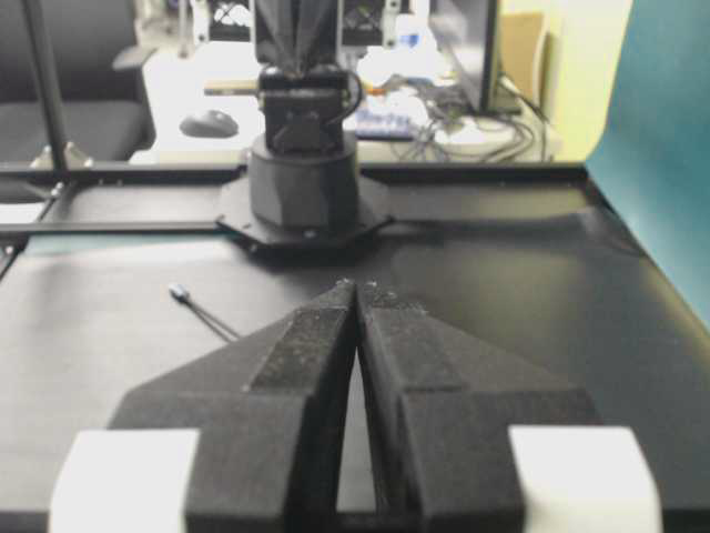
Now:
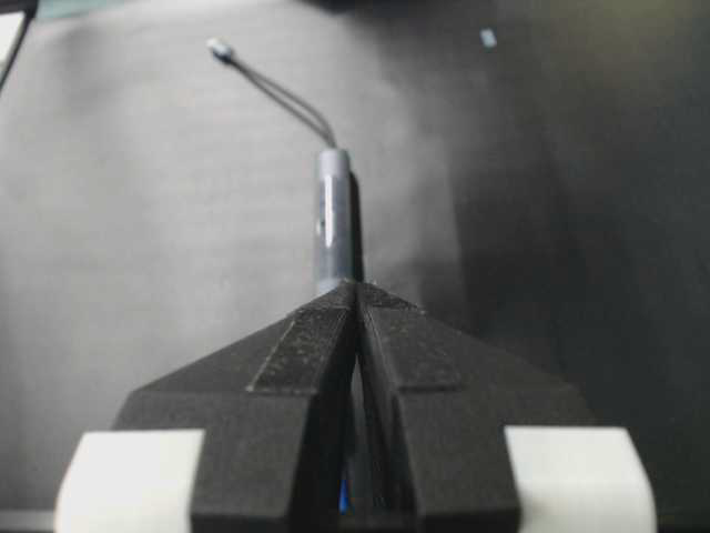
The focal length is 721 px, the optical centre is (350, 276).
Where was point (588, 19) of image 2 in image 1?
[466, 298]
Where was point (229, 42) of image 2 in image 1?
[186, 287]
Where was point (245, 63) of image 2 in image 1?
[197, 304]
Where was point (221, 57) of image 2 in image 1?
[178, 297]
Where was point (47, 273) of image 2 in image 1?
out of view
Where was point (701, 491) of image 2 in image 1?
out of view
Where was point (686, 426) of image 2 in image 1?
out of view
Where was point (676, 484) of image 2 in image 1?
out of view
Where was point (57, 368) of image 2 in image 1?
out of view
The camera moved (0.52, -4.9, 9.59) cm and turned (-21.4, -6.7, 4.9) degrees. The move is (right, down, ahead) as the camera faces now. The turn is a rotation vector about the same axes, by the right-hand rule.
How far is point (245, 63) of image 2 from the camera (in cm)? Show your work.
In image 1: (197, 304)
Lens distortion: small
Corrected for the turn = (197, 304) rotated by (21.4, 6.7, -4.9) degrees = (269, 38)
Parallax in y = 38 - 63 = -25 px
Pixels from centre = 38 - 276 = -238 px
Depth = (focal length * move down - pixels from centre * move ahead) / parallax = (721 * (-4.9) - (-238) * 9.59) / (-25) = (-3532.9 - (-2282.42)) / (-25) = -1250.48 / (-25) = 50.0 cm
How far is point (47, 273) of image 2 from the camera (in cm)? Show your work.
In image 1: out of view, so can't triangulate
Estimated depth ≈ 44.1 cm
